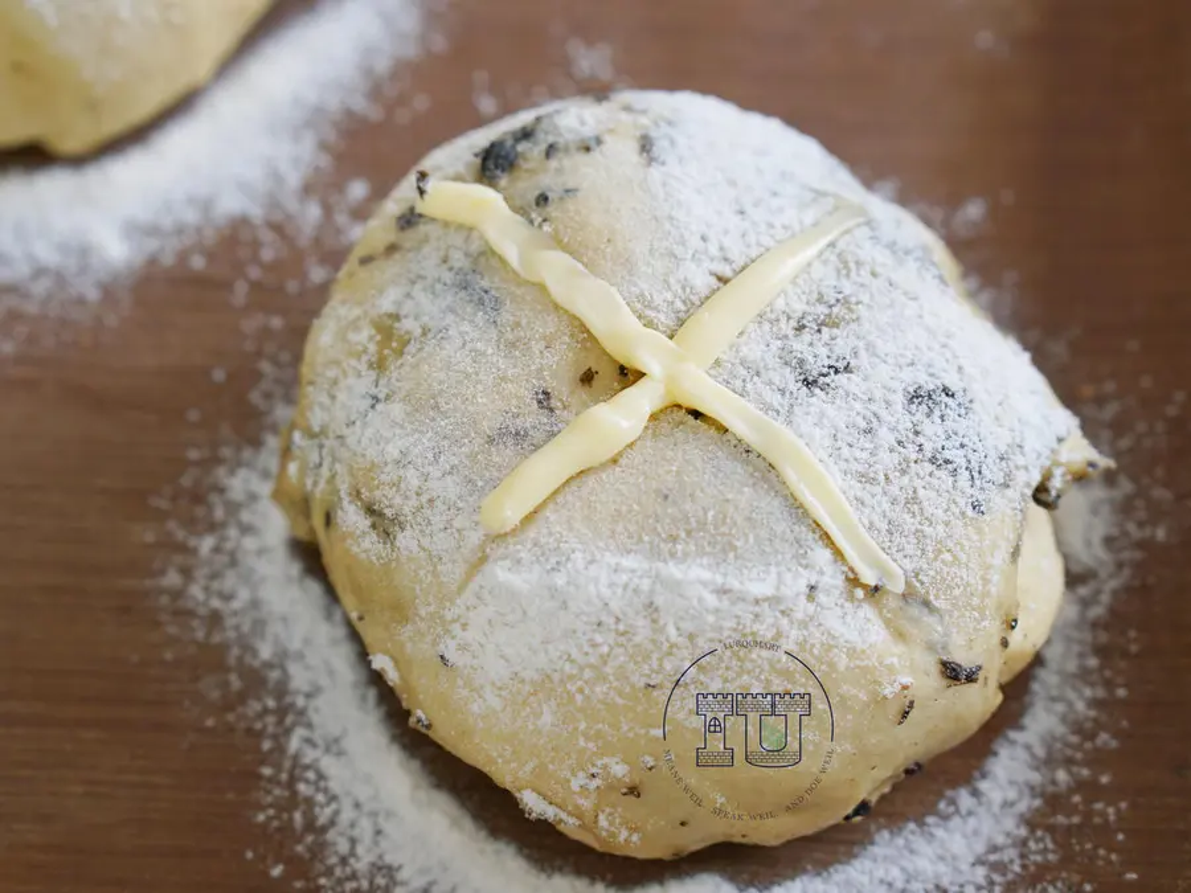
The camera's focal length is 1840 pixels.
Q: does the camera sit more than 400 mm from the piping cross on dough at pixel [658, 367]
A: nope
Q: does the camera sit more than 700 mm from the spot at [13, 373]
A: nope
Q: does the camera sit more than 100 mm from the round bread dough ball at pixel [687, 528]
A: yep
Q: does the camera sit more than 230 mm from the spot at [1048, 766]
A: yep
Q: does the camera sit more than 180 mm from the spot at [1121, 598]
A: yep
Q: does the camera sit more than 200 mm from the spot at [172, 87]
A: yep
